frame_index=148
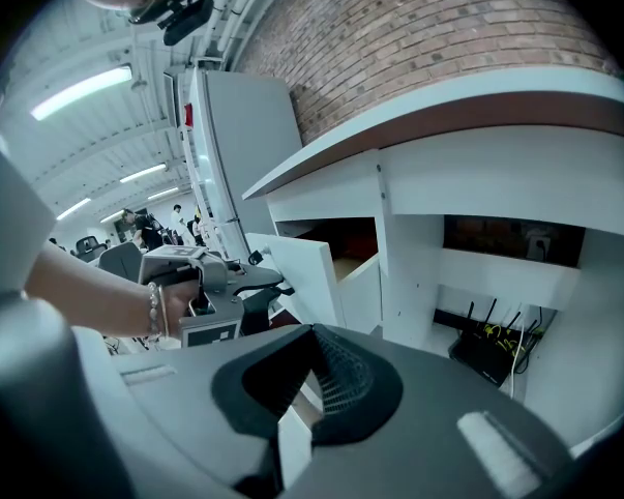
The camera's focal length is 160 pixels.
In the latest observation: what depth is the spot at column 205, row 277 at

about 13.8cm

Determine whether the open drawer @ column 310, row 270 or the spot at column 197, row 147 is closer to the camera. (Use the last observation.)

the open drawer @ column 310, row 270

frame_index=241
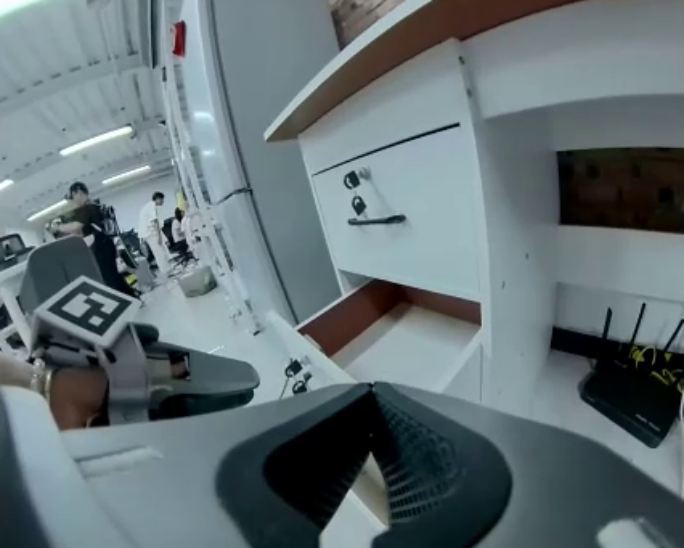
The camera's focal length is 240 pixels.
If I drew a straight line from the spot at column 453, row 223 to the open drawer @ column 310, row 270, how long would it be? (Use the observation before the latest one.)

about 62.5cm

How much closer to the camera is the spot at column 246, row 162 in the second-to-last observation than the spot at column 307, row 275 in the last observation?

18.9cm

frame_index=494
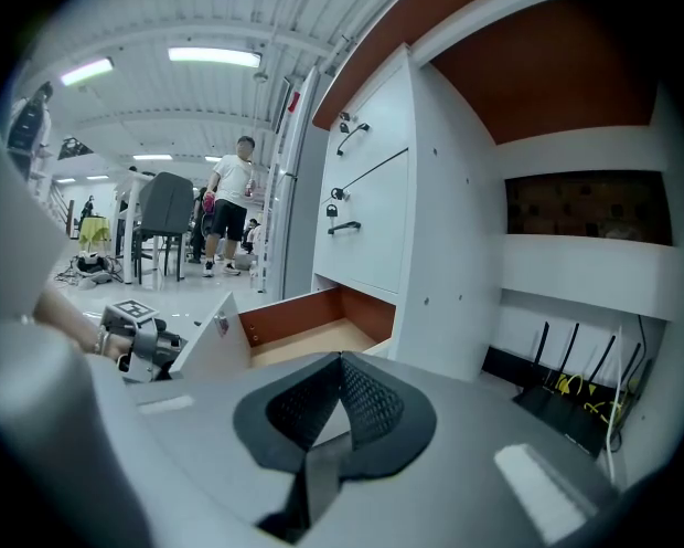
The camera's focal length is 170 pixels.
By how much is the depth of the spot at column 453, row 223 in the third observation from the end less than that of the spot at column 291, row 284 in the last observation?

28.1cm

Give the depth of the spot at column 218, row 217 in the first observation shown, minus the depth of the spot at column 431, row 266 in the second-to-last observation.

47.9cm

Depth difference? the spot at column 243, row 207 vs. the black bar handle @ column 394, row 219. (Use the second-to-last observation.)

about 39.4cm

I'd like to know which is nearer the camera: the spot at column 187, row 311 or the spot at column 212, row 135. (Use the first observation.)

the spot at column 187, row 311

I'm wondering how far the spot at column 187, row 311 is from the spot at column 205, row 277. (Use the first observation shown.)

about 3.8cm

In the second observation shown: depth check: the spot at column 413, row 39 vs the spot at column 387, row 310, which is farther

the spot at column 387, row 310

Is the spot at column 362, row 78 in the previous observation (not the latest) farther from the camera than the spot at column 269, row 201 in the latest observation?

no

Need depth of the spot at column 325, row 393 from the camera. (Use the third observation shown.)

about 8.9cm

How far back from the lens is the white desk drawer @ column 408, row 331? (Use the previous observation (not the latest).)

about 47.9cm

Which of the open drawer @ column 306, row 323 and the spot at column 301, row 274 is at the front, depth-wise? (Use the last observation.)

the open drawer @ column 306, row 323

